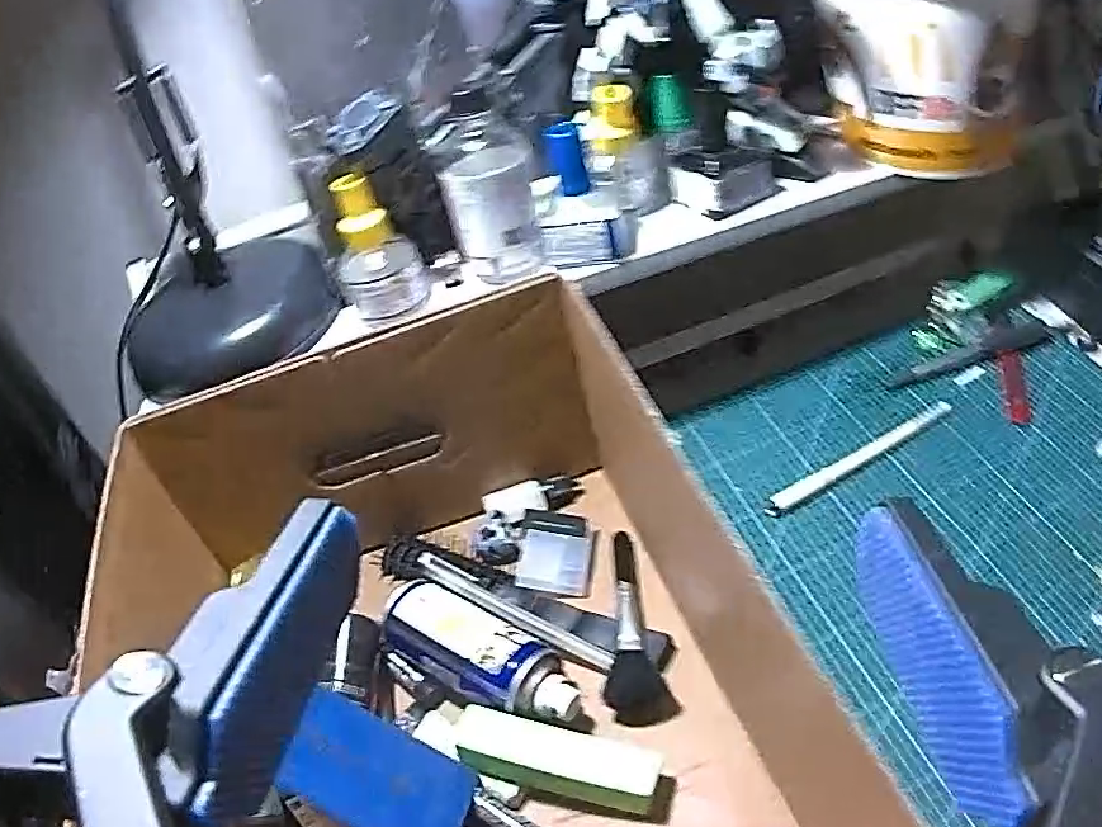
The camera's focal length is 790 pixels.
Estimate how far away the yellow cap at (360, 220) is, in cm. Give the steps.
Actual size ≈ 4.3 cm
Edge pixels: (340, 176), (374, 249)
Size in pixels = √((374 − 340)² + (249 − 176)²) = 81 px
Distance = focal length × actual size ÷ size in pixels = 790 × 4.3 ÷ 81 = 41.9 cm
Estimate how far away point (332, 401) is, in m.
0.412
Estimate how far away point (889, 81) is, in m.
0.444
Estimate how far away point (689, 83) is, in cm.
46.3
